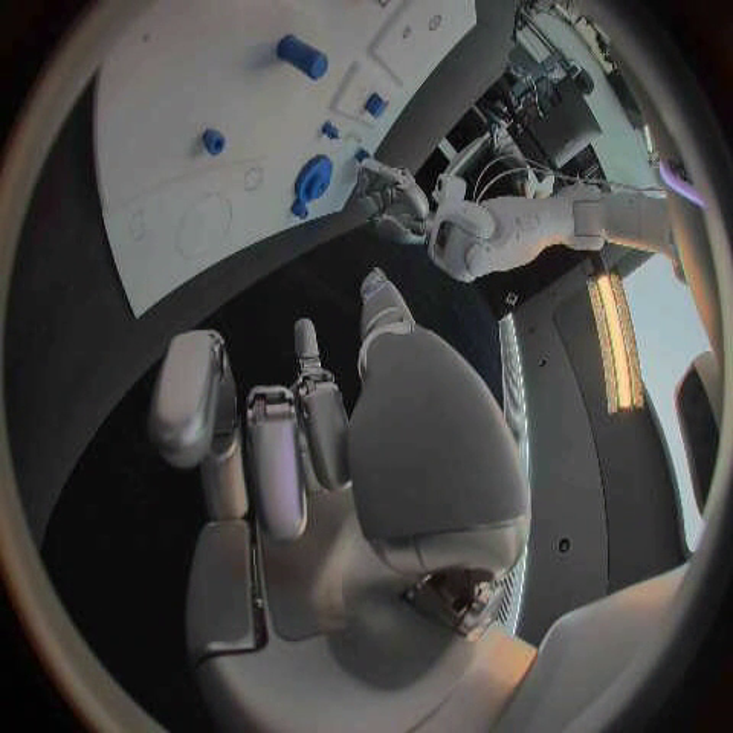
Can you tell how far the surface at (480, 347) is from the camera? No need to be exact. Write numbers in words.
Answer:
Six feet
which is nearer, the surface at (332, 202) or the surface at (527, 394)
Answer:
The surface at (332, 202)
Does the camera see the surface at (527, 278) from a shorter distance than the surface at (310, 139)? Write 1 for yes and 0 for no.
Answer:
0
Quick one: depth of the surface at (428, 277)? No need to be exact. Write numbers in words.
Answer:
Five feet
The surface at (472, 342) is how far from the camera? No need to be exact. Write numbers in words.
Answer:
Six feet
